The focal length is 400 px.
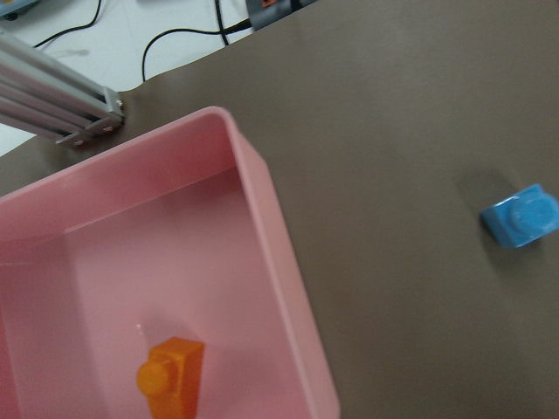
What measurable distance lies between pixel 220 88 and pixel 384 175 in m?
0.166

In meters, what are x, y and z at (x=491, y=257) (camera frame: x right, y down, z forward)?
(0.155, 0.036, 0.298)

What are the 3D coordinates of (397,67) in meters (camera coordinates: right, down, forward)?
(0.095, -0.114, 0.328)

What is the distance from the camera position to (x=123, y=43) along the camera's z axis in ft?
1.728

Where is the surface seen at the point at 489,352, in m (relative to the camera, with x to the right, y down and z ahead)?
(0.151, 0.104, 0.292)

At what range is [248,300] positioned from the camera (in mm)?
340

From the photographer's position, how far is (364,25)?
33.8 cm

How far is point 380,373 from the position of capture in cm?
30.8

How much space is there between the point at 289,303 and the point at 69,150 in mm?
289

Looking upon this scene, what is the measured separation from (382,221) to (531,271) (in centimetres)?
11.0

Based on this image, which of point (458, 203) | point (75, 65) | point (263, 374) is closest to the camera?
point (458, 203)

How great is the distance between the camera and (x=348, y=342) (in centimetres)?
31.6

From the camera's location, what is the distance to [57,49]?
21.82 inches

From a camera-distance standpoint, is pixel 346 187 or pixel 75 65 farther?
pixel 75 65

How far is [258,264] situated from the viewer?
13.38 inches

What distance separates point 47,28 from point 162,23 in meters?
0.182

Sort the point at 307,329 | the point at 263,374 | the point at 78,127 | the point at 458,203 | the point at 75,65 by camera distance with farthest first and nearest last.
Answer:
1. the point at 75,65
2. the point at 78,127
3. the point at 263,374
4. the point at 458,203
5. the point at 307,329

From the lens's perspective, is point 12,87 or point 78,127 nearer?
point 12,87

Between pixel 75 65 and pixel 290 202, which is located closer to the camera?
pixel 290 202

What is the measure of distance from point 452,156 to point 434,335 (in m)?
0.136

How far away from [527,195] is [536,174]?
55 millimetres

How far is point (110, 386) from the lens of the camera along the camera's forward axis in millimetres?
366

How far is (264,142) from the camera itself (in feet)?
1.149
